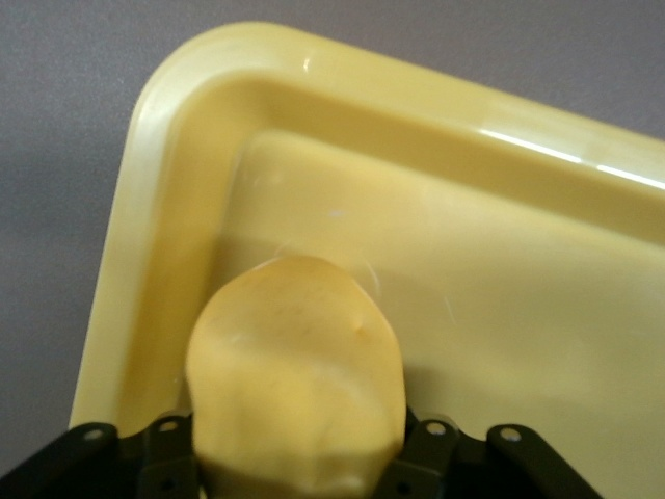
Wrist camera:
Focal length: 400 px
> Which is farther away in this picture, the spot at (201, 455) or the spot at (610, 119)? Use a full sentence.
Of the spot at (201, 455) and the spot at (610, 119), the one with the larger depth is the spot at (610, 119).
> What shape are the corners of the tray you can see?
Rounded
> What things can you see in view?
I can see a yellow tray on a grey surface, a rounded yellow-orange object and the black fingers of my gripper.
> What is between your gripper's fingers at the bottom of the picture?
It is a smooth, rounded, yellow-orange lump.
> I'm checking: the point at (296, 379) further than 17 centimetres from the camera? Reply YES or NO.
NO.
